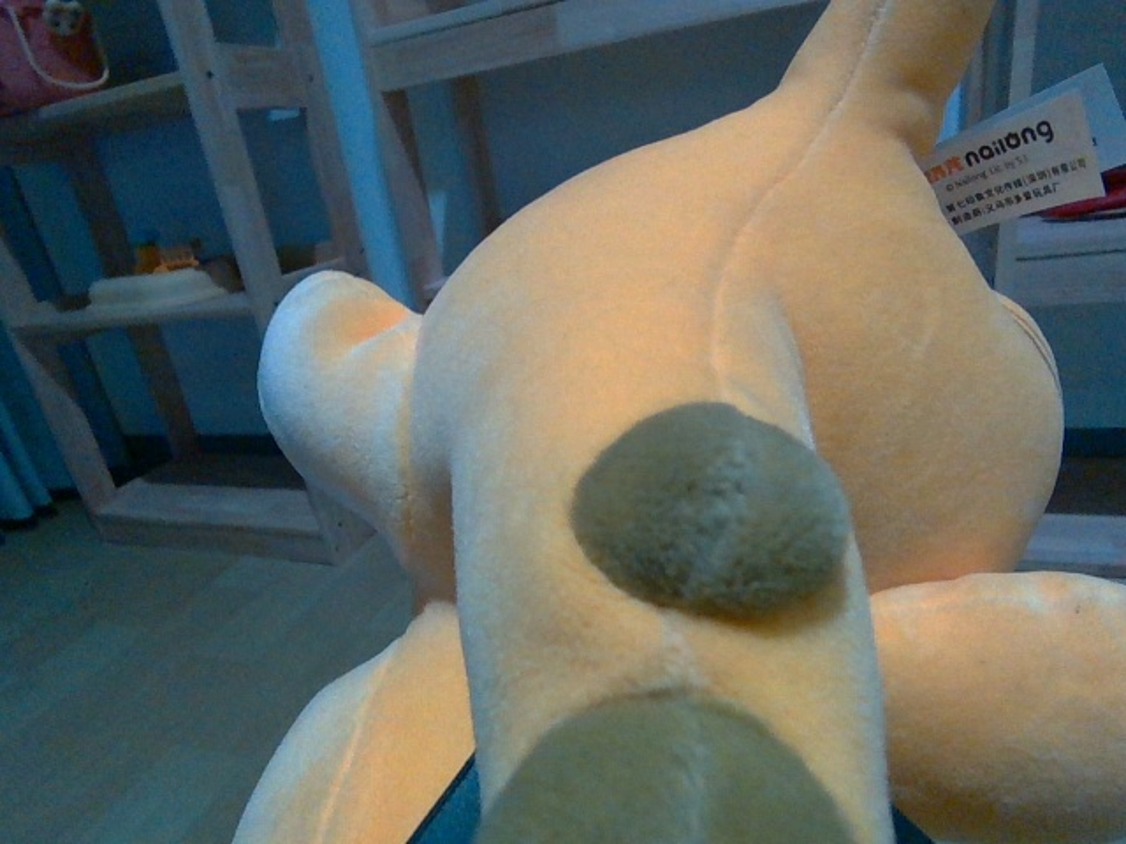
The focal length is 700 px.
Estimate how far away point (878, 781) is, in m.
0.06
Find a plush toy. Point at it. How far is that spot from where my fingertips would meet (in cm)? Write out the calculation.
Where the fingertips would meet: at (618, 587), depth ≈ 10.0 cm
Plush toy: at (706, 537), depth ≈ 6.0 cm
Forward = object depth - fingertip depth = 6.0 - 10.0 = -4.0 cm
Right of the fingertips ≈ 0.4 cm
Down from the fingertips ≈ -1.3 cm
Total distance = √(forward² + right² + down²) = √((-4.0)² + 0.4² + (-1.3)²) = 4.2 cm
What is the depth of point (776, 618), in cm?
6.2
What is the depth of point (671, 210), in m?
0.10
